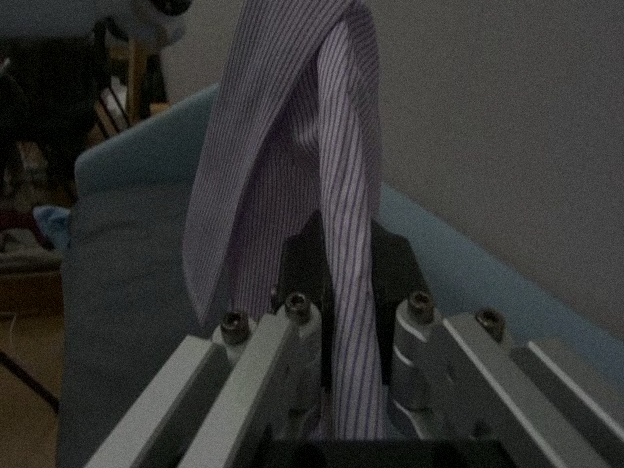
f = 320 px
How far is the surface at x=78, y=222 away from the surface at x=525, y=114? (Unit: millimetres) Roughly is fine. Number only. 1426
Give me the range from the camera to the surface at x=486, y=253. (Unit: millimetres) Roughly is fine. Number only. 594
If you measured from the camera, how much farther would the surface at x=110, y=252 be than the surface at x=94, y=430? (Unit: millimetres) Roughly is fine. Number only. 457
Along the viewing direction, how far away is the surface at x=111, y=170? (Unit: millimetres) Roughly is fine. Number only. 1446
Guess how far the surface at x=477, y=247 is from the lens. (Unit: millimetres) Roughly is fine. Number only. 606
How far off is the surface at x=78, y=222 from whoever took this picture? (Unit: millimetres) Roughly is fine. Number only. 1205
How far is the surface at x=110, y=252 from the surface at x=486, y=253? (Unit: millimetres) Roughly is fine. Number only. 1114
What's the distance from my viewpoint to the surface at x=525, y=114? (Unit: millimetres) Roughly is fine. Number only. 499
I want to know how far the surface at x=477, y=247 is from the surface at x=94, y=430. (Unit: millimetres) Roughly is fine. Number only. 791
